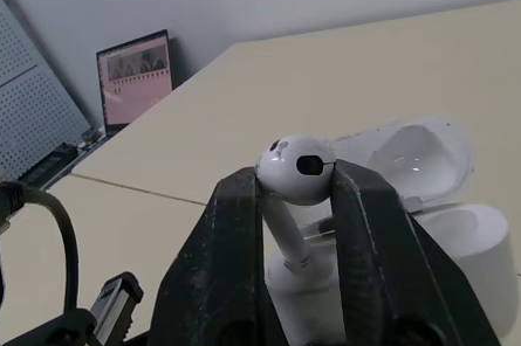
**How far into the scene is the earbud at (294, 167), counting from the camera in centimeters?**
9.3 centimetres

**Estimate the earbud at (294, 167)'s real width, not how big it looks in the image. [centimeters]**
1.5 centimetres

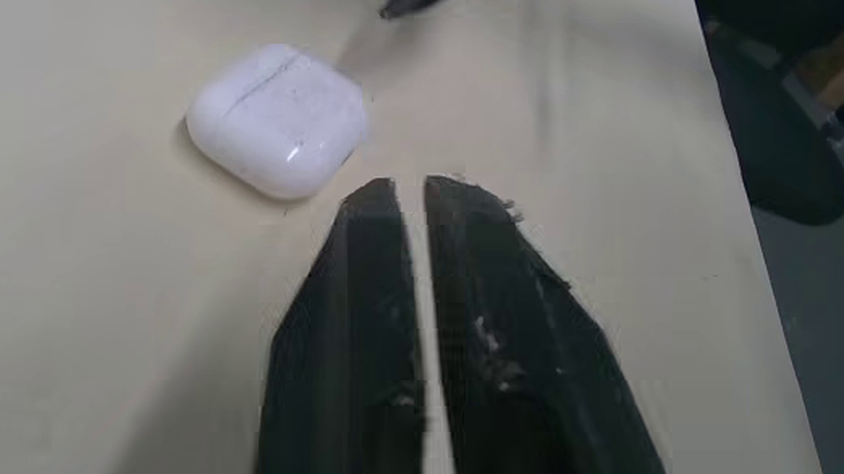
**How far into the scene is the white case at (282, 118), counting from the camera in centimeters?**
17.6 centimetres

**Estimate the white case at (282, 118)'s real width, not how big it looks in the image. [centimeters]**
4.2 centimetres

